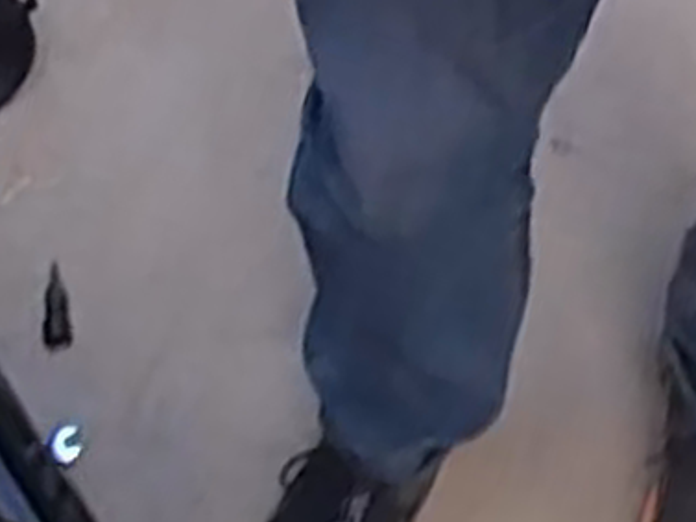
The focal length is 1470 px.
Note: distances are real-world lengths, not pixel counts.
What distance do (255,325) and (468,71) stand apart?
56.0cm

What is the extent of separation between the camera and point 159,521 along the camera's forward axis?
1.10 metres

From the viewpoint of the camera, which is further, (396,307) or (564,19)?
(396,307)

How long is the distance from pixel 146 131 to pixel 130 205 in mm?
69

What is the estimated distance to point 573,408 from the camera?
1077mm

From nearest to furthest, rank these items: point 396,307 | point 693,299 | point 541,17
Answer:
point 541,17 → point 396,307 → point 693,299

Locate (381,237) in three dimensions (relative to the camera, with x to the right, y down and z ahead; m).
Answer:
(0.016, -0.011, 0.698)

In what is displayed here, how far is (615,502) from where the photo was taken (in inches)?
41.45

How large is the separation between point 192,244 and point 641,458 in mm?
407

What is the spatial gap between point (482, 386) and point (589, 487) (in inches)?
7.94

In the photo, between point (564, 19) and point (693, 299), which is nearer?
point (564, 19)

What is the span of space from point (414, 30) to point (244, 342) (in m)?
0.56

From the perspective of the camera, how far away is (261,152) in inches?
49.07

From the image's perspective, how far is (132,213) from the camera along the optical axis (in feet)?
4.07

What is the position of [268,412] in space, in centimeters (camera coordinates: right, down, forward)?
(-6.0, 11.4, 112.6)

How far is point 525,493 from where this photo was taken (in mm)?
1064

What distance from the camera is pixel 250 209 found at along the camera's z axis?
4.025ft

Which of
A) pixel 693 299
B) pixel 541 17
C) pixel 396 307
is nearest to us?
pixel 541 17

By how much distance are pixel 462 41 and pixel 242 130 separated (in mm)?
639

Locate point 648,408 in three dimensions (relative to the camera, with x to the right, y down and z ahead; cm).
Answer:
(21.9, 10.8, 106.7)

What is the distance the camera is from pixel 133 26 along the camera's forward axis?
129.9 centimetres

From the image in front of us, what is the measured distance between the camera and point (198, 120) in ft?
4.16
